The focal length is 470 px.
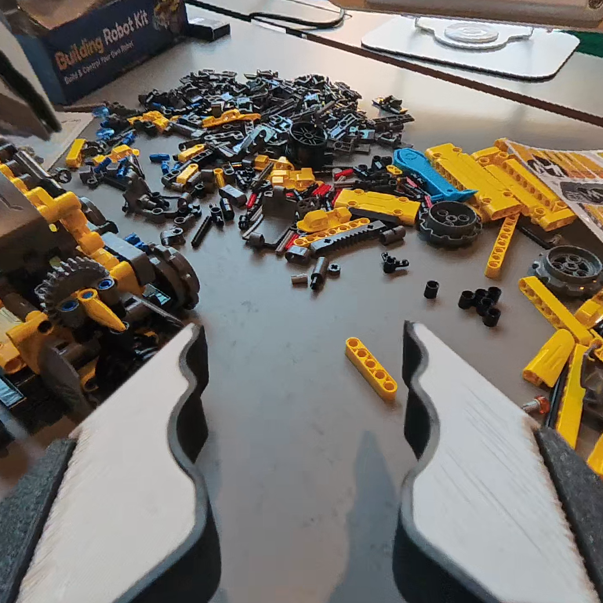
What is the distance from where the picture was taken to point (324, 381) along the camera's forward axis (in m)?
0.229

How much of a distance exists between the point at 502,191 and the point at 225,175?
19.8 centimetres

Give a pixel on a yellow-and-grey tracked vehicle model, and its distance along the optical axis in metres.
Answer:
[17,275], 0.201 metres

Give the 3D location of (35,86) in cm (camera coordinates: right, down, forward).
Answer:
(-19.6, -15.4, 37.8)

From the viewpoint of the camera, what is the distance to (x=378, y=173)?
37.2 centimetres

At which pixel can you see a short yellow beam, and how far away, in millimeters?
[371,369], 225 millimeters

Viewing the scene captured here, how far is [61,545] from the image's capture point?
0.214 feet

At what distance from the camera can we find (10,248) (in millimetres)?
192

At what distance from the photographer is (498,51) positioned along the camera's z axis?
57.7 centimetres

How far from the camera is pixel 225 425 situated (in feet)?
0.692

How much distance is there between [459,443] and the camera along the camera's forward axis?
86 millimetres

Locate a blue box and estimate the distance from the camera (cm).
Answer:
(113,39), 52.2 cm

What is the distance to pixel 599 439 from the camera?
19.7cm

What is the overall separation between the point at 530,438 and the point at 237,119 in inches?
15.91

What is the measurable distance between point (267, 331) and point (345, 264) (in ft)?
0.244

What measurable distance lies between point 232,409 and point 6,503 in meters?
0.147

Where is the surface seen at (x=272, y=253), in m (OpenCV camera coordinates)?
(-0.019, -0.028, 0.309)
